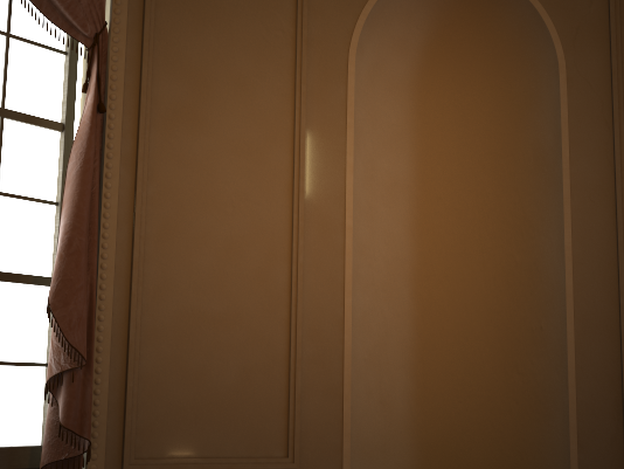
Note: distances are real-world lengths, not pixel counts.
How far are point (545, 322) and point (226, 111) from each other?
165 centimetres

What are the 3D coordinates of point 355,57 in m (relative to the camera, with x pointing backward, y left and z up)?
(-4.56, -0.19, 0.78)

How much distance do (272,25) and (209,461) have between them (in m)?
1.80

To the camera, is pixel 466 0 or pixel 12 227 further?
pixel 466 0

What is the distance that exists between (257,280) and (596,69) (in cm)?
173

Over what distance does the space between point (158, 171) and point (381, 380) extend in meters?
1.39

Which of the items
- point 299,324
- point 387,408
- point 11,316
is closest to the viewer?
point 11,316

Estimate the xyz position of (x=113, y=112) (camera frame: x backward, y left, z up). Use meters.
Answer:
(-4.01, 0.77, 0.47)

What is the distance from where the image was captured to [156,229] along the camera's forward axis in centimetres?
404

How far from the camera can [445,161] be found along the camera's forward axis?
488 cm

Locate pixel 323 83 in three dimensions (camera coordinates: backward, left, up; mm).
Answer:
(-4371, -47, 639)

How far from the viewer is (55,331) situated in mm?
3802

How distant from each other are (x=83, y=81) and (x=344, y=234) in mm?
1242

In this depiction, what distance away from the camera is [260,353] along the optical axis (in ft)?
13.6

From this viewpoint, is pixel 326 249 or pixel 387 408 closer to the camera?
pixel 326 249

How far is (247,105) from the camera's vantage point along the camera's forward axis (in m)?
4.26

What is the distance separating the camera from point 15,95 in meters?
4.00

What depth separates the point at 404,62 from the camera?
16.0 feet

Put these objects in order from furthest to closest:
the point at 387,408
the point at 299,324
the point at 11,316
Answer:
1. the point at 387,408
2. the point at 299,324
3. the point at 11,316

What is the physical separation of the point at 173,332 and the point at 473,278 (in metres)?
1.50

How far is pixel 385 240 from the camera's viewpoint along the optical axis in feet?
15.5

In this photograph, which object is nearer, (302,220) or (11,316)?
(11,316)

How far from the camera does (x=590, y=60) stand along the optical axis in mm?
4481
